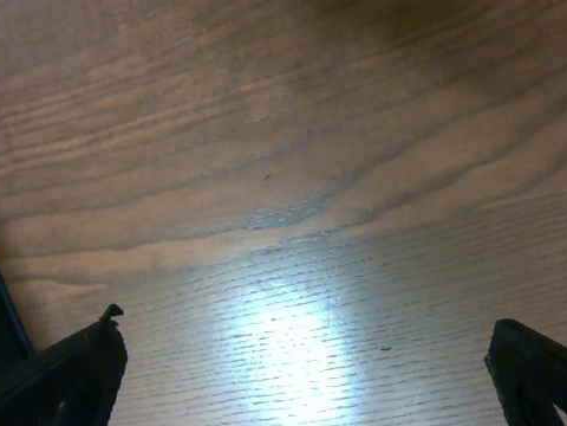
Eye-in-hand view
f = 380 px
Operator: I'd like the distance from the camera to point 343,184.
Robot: 7.8 in from the camera.
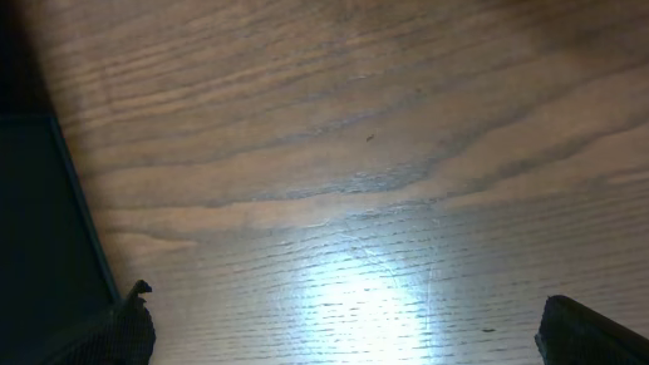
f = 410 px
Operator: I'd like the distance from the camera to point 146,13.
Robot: 8.6 in from the camera.
